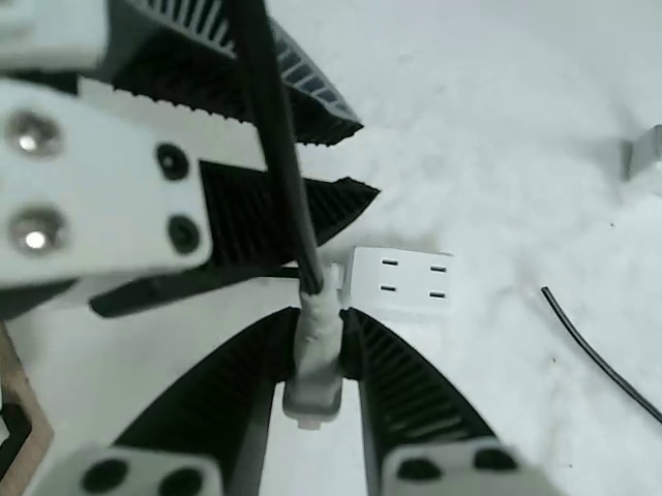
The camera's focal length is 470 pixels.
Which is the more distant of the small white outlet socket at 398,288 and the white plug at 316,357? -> small white outlet socket
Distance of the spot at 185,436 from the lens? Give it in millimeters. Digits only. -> 81
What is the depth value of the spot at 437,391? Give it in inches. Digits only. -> 3.7
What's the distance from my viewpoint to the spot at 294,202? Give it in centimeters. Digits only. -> 8.2
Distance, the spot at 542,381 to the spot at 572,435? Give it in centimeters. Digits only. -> 2.5
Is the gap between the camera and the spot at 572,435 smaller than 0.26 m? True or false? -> true
